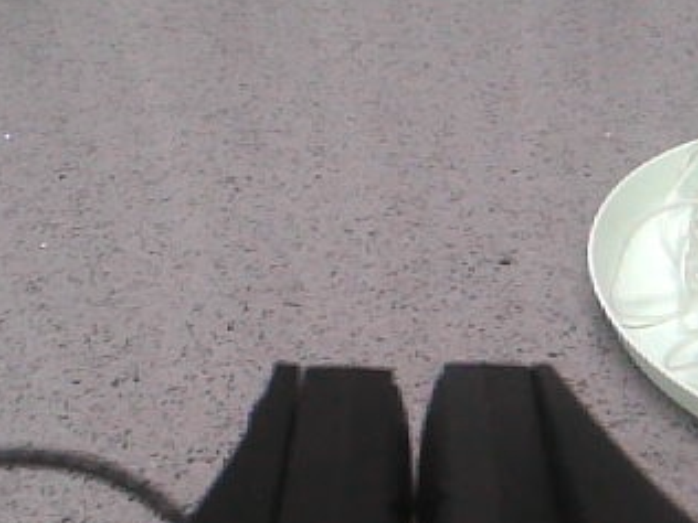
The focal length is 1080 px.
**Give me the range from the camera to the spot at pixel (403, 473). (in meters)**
0.099 m

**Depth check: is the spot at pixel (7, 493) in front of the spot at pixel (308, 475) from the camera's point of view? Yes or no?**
No

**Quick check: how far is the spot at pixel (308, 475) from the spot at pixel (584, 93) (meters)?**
0.445 m

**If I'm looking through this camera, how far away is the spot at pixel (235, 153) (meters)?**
0.501 m

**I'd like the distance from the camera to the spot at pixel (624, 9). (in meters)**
0.586 m

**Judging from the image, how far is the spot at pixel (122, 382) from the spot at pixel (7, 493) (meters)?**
0.052 m

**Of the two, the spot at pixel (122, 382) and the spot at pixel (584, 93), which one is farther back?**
The spot at pixel (584, 93)

